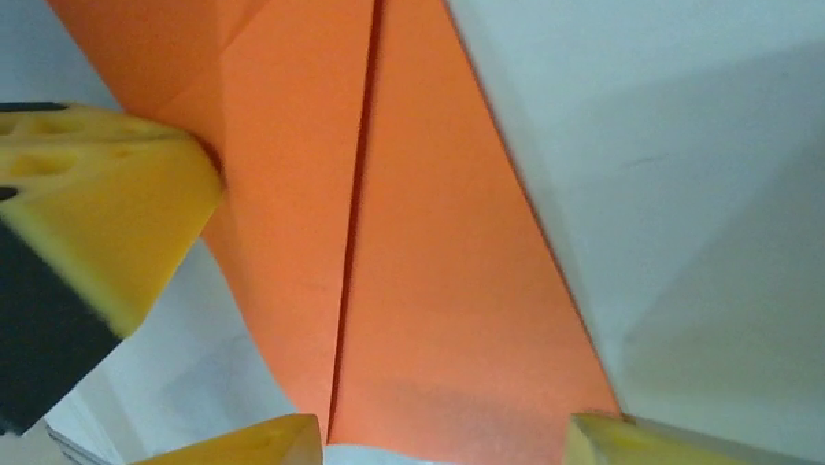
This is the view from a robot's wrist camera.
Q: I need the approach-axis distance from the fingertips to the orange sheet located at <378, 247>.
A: Approximately 2.3 centimetres
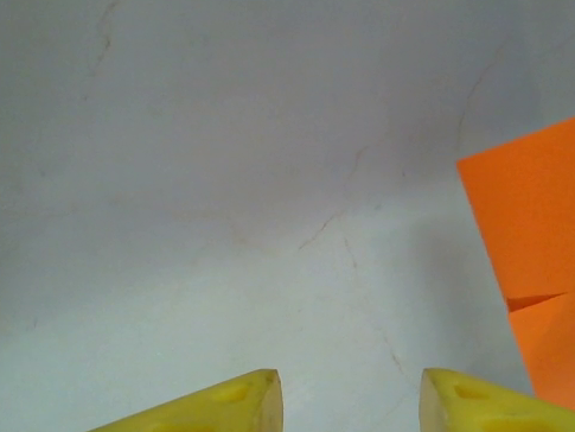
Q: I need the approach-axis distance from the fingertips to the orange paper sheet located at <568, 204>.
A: Approximately 17.6 centimetres
